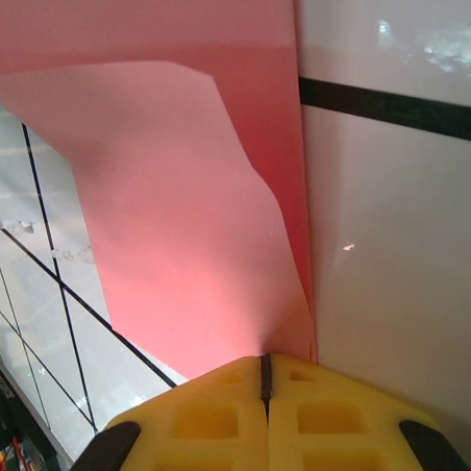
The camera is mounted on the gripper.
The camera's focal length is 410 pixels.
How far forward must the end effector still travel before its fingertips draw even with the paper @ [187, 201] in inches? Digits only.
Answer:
0.7
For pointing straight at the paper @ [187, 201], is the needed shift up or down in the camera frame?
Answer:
up
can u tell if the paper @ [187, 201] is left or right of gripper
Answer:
left
